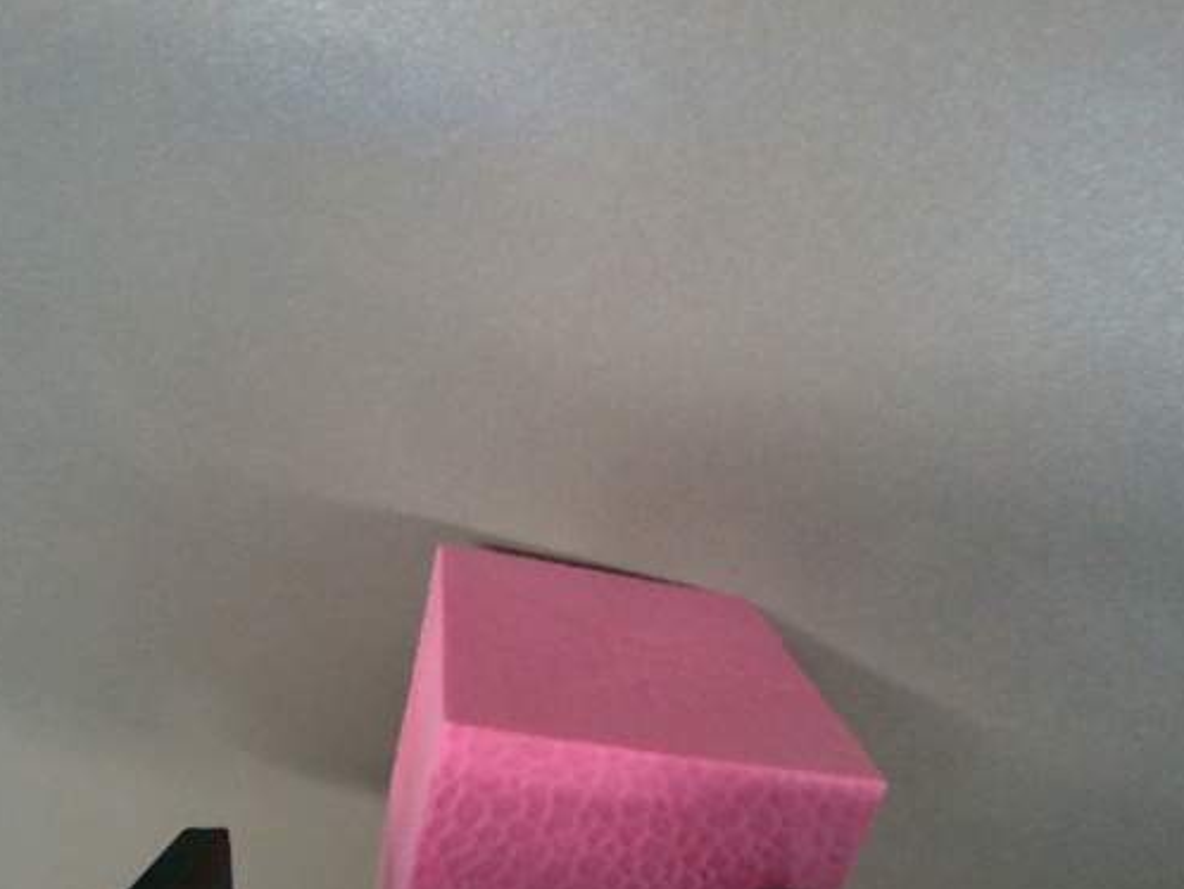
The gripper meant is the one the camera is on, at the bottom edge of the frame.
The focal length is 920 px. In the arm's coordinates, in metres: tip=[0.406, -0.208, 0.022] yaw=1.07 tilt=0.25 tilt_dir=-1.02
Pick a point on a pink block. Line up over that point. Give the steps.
Pink block: at (626, 766)
Where the gripper would land: (503, 881)
Error right in the image ~ 0.024 m
Error up in the image ~ 0.043 m
Image right, in the arm's axes = (cos(yaw), sin(yaw)) = (cos(1.07), sin(1.07)) = (0.480, 0.877)
Image up, in the arm's axes = (-sin(yaw), cos(yaw)) = (-0.877, 0.480)
Move = error right * image right + error up * image up = 0.024 * (0.480, 0.877) + 0.043 * (-0.877, 0.480) = (-0.026, 0.042) m
Target = tip + move = (0.406, -0.208) + (-0.026, 0.042) = (0.380, -0.166) m
Length of the move = sqrt((-0.026)**2 + 0.042**2) = 0.049 m
Lined up before moving (within 0.02 m)? 0.049 >= 0.02, so no
